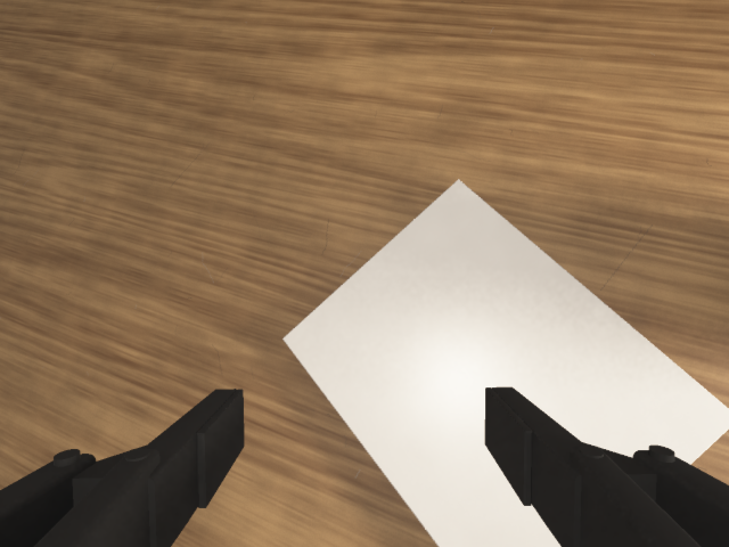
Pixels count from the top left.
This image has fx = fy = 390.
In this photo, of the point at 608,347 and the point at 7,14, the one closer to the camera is the point at 608,347.
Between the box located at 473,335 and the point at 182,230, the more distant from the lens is the point at 182,230.
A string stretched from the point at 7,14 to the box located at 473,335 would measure 68.3 centimeters.
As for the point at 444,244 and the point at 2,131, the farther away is the point at 2,131.
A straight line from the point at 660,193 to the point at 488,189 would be 11.2 centimeters long.
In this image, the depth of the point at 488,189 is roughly 29.1 centimeters.
